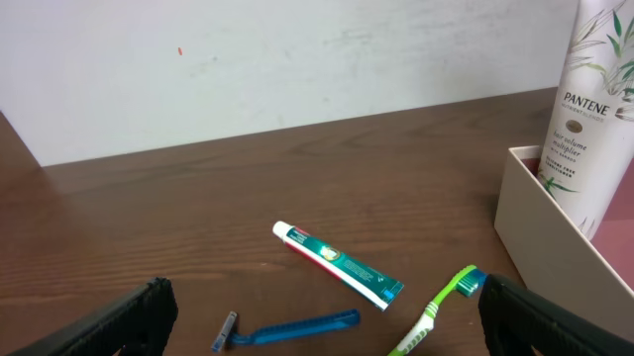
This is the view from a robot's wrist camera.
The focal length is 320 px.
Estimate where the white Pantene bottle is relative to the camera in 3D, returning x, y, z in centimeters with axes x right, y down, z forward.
(18.0, -2.2, 21.2)
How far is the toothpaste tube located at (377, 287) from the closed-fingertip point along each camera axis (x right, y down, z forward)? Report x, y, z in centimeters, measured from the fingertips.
(5.1, 5.9, 18.0)
